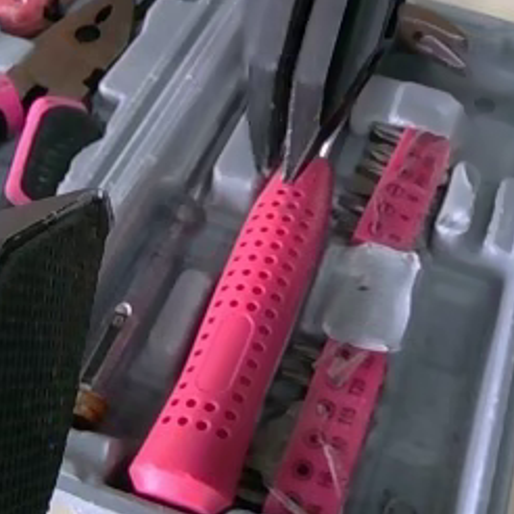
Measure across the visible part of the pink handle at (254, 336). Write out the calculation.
True size ≈ 2.0 cm
Endpoints: (206, 314), (283, 350)
Apparent size = √((283 − 206)² + (350 − 314)²) = 85 px
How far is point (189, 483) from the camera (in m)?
0.170
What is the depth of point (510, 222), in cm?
22.5
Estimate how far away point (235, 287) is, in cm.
20.3
